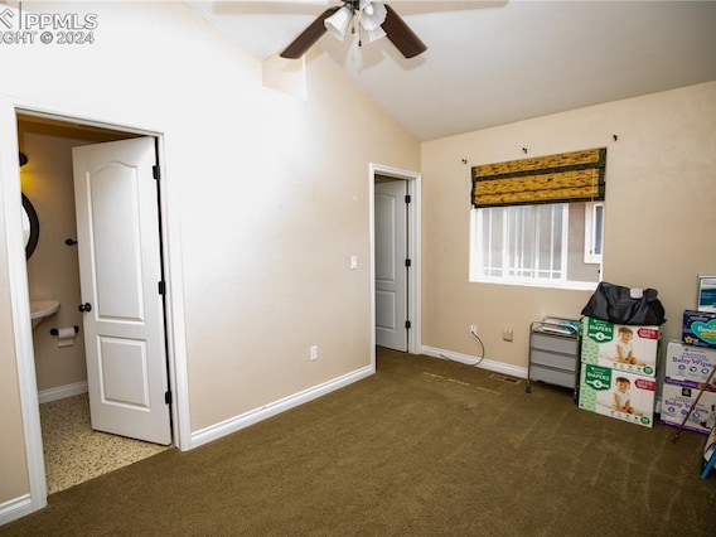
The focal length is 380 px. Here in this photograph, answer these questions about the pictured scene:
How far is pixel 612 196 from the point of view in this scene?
3.28m

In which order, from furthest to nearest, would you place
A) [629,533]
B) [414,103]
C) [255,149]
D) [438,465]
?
1. [414,103]
2. [255,149]
3. [438,465]
4. [629,533]

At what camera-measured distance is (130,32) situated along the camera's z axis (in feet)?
7.24

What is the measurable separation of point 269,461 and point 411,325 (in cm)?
259

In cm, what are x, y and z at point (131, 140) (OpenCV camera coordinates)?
(-151, -85, 246)

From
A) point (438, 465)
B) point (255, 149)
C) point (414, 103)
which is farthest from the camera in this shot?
point (414, 103)

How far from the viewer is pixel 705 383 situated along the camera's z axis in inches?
105

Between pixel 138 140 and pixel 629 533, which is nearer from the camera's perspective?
pixel 629 533

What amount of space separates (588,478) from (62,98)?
3.66 m

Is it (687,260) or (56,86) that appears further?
(687,260)

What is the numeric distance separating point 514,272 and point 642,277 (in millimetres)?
1061

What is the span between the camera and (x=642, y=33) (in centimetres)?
252

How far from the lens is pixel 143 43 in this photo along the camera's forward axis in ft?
7.43

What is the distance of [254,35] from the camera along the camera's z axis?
268 cm

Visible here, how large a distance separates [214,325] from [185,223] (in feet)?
2.46

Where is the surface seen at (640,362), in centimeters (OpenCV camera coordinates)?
(211, 70, 292)

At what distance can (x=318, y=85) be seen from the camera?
3.27 meters

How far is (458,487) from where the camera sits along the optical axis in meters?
2.20

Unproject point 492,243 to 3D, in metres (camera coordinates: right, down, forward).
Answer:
(1.43, -0.26, 4.11)

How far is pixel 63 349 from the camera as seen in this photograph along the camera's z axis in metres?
3.37

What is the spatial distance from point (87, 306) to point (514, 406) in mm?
3437

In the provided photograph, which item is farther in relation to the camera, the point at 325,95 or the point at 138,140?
the point at 325,95

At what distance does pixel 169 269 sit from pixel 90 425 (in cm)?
156
